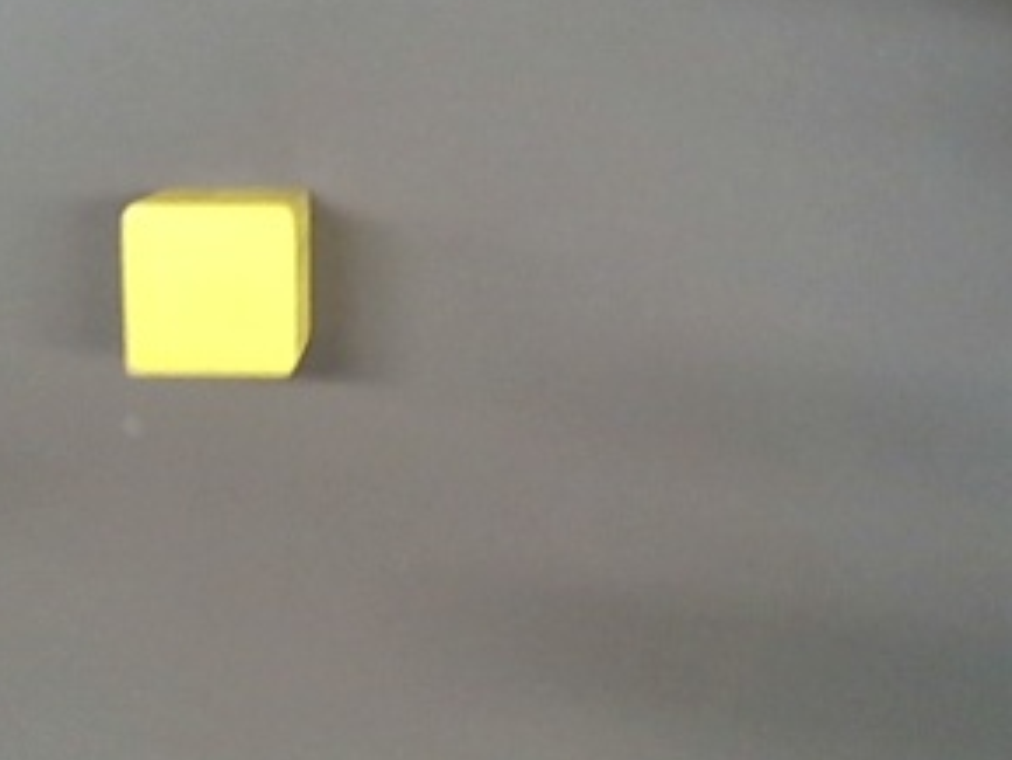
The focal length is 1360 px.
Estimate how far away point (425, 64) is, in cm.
42.0
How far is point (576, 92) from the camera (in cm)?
41.9
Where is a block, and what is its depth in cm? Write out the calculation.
Location: (211, 281)
Endpoints: (218, 190), (218, 380)
Apparent size = 380 - 190 = 190 px
Actual size ≈ 5.5 cm
Distance = focal length × actual size / apparent size = 1360 × 5.5 / 190 = 39.4 cm
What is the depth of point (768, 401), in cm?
43.4
